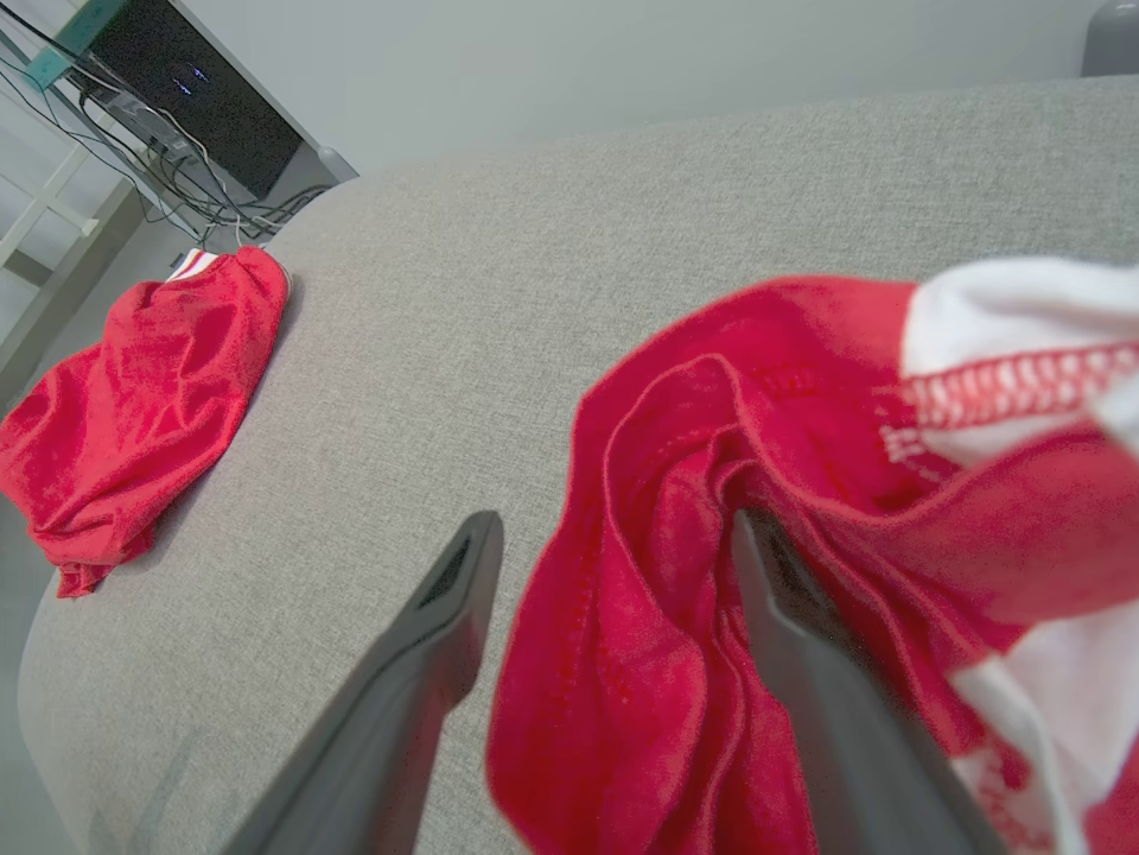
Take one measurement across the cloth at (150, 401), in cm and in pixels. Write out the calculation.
True size ≈ 21.4 cm
Endpoints: (31, 535), (276, 262)
Size in the image = √((276 − 31)² + (535 − 262)²) = 367 px
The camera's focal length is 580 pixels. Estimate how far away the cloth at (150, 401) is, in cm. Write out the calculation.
Distance = focal length × true size / size in the image = 580 × 21.4 / 367 = 33.8 cm
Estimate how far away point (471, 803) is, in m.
0.172
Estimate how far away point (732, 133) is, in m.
0.278
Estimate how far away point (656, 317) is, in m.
0.227
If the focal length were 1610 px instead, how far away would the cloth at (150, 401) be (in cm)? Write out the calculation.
Distance = focal length × true size / size in the image = 1610 × 21.4 / 367 = 93.9 cm
